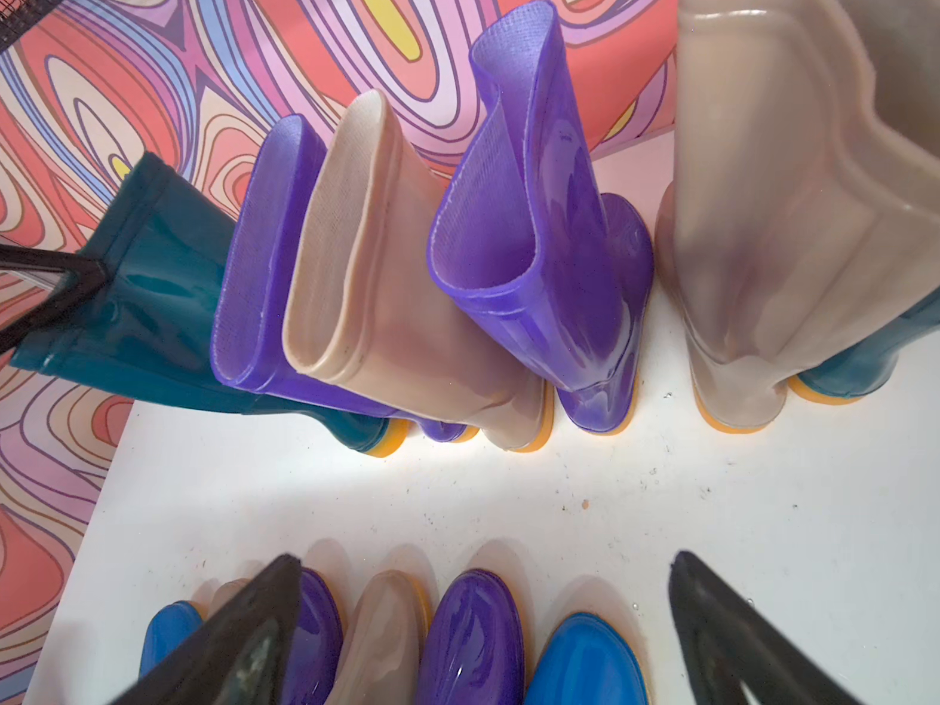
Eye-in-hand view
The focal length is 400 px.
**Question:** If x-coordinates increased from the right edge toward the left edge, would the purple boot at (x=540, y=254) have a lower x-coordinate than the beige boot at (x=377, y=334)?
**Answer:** yes

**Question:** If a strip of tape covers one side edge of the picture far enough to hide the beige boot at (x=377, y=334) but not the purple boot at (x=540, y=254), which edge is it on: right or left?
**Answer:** left

